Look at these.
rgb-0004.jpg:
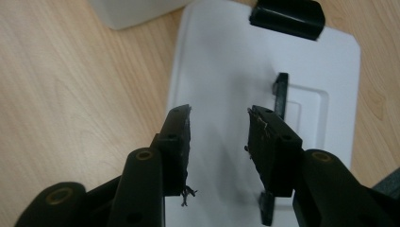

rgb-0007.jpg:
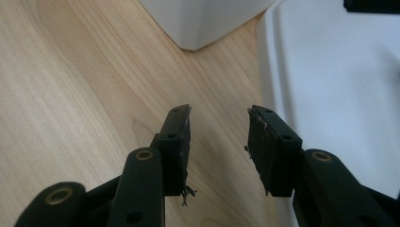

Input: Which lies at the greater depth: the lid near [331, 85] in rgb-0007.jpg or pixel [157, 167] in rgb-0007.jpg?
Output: the lid near [331, 85] in rgb-0007.jpg
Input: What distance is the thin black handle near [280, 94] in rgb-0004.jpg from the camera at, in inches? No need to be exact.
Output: approx. 7 in
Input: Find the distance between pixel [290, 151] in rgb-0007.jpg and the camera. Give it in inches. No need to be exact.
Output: approx. 3 in
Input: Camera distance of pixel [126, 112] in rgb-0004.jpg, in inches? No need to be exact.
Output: approx. 7 in
